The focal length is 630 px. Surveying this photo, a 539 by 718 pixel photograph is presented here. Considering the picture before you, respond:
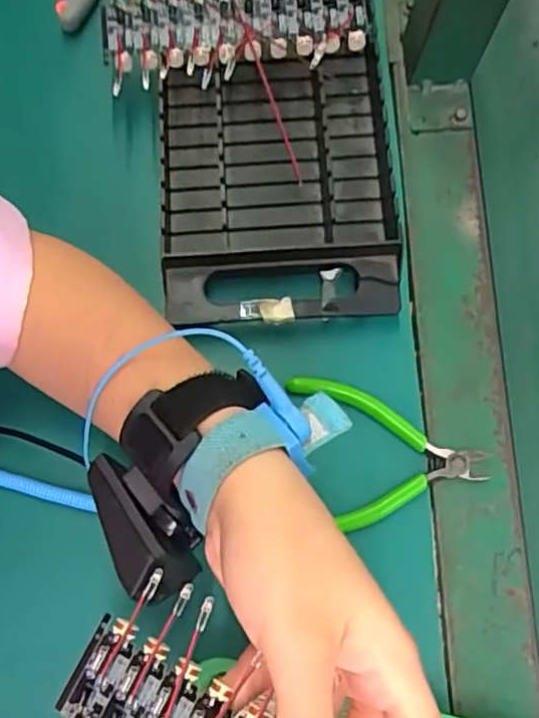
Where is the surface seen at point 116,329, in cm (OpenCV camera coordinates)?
(-6.9, -1.2, 28.1)

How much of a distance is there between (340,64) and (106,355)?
0.288 meters

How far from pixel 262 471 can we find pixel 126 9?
337mm

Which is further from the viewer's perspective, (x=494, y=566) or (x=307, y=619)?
(x=494, y=566)

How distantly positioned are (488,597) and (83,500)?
229 millimetres

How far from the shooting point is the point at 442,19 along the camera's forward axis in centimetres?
40.7

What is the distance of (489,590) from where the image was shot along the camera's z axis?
1.107ft

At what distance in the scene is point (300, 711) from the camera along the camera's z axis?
0.605ft

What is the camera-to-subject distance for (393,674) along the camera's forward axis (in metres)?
0.191

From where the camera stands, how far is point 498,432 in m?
0.368

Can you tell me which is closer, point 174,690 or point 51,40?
point 174,690

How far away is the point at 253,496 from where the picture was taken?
0.685ft

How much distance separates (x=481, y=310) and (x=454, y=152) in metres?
0.113

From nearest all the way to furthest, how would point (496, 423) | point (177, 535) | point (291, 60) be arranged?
point (177, 535)
point (496, 423)
point (291, 60)

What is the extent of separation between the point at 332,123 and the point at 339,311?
138mm

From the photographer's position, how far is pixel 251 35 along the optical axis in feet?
1.330

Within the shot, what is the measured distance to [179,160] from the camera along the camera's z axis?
0.425m

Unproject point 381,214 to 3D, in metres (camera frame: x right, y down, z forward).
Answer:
(0.068, -0.087, 0.409)

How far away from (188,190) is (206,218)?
2.4 cm

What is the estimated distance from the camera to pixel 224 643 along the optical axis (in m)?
0.257

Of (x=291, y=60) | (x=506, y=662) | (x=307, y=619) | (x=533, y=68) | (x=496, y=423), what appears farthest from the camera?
(x=533, y=68)

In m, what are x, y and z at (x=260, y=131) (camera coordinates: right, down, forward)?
(-0.007, -0.145, 0.431)

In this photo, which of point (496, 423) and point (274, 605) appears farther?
point (496, 423)
